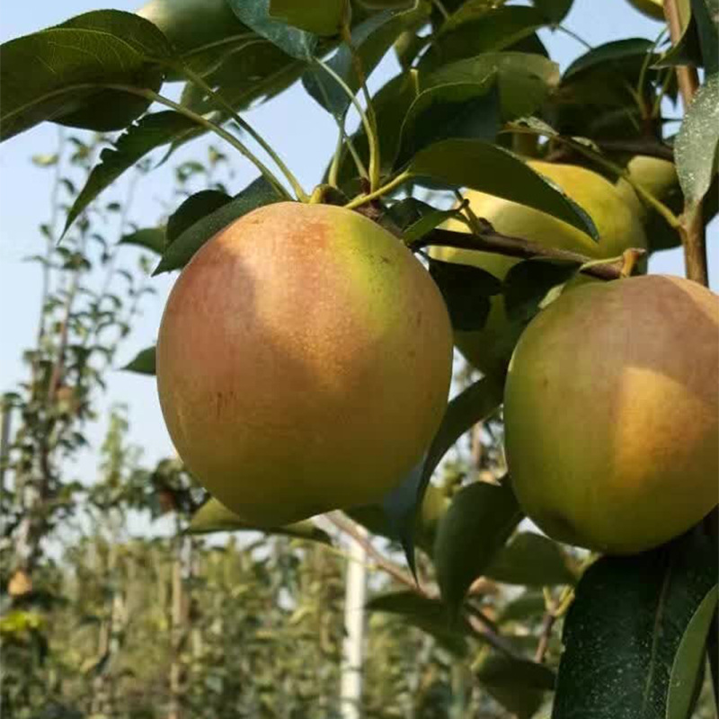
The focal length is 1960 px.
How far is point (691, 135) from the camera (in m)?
0.57
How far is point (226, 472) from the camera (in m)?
0.52
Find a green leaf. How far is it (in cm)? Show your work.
Location: (439, 447)
Endpoints: (392, 535), (489, 377)
Span in the image = √((489 − 392)² + (535 − 377)²) = 185 px
Real span ≈ 6.2 cm
Depth = focal length × real span / span in the image = 1960 × 6.2 / 185 = 65.7 cm
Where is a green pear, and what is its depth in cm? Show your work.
Location: (546, 235)
Endpoints: (455, 337), (608, 181)
Span in the image = √((608 − 455)² + (337 − 181)²) = 219 px
Real span ≈ 7.3 cm
Depth = focal length × real span / span in the image = 1960 × 7.3 / 219 = 65.3 cm
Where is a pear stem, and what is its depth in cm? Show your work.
Location: (368, 109)
Endpoints: (346, 17), (378, 186)
Span in the image = √((378 − 346)² + (186 − 17)²) = 172 px
Real span ≈ 4.9 cm
Depth = focal length × real span / span in the image = 1960 × 4.9 / 172 = 55.8 cm
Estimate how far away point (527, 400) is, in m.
0.57
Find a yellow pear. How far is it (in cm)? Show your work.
Location: (302, 361)
Endpoints: (272, 526), (332, 208)
Span in the image = √((332 − 272)² + (526 − 208)²) = 324 px
Real span ≈ 8.4 cm
Depth = focal length × real span / span in the image = 1960 × 8.4 / 324 = 50.8 cm
